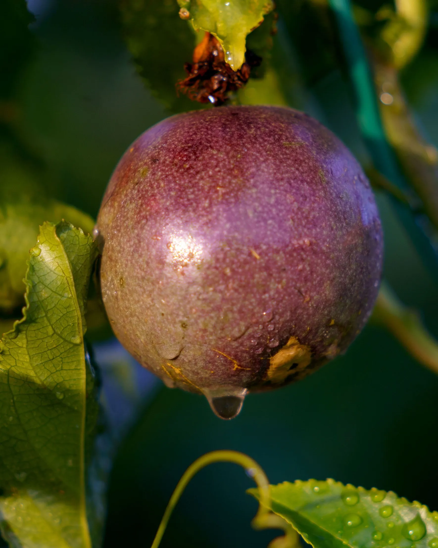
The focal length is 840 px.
- check: width of the dried brown calyx at column 214, row 73 < 3 centimeters? Return a boolean.
- True
- Could you tell me how far apart the dew droplet on fruit skin at column 225, row 400 and the dried brown calyx at column 214, row 73 really are?
- Approximately 6.0 centimeters.
- the purple fruit at column 237, row 251 vs the dried brown calyx at column 214, row 73, which is further away
- It's the dried brown calyx.
- Would the purple fruit at column 237, row 251 go between two walls 9.6 centimeters apart? Return a boolean.
- True
